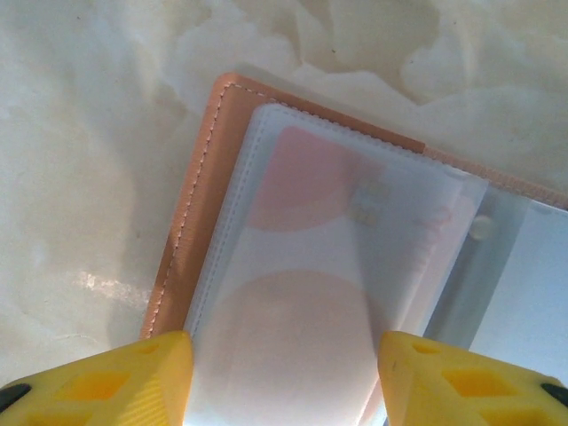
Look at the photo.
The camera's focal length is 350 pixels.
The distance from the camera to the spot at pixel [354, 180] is 8.7 cm.
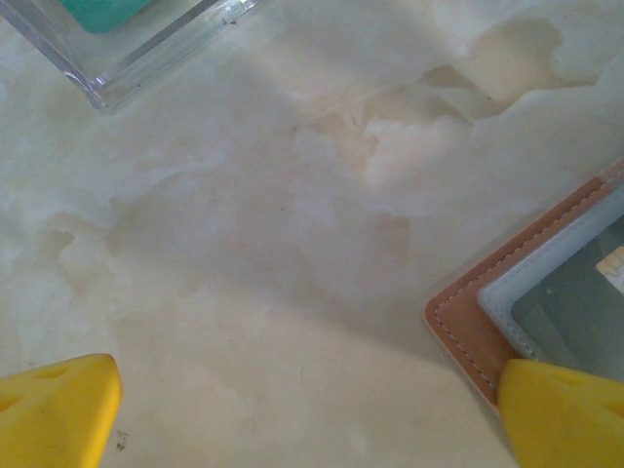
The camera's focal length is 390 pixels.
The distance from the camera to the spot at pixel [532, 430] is 8.2 cm.
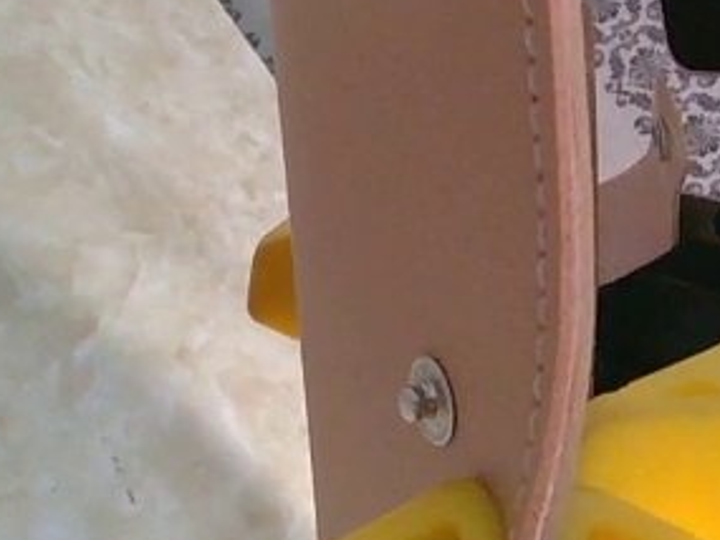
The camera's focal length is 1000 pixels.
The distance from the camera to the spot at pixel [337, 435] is 12.6 cm.
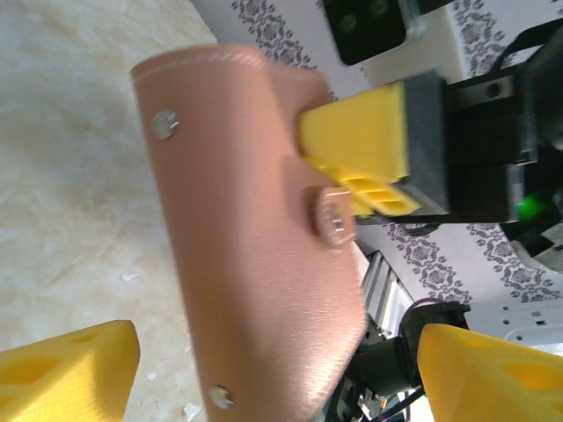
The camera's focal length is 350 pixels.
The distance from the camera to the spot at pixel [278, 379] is 9.1 cm.
